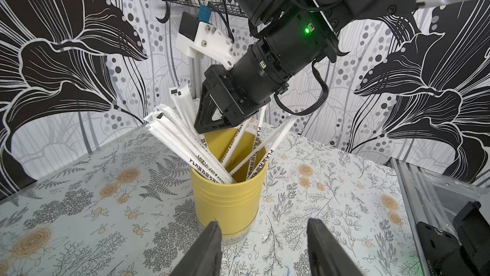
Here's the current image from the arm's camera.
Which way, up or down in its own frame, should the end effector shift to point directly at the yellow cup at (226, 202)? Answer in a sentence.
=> In the gripper's own frame, pointing straight at the yellow cup at (226, 202) requires the gripper to move down.
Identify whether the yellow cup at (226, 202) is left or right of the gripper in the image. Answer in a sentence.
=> Compared with the jaws, the yellow cup at (226, 202) is off to the left.
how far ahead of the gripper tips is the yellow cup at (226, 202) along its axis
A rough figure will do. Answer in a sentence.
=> For the fingertips to be even with the yellow cup at (226, 202), the arm must advance 11 cm.
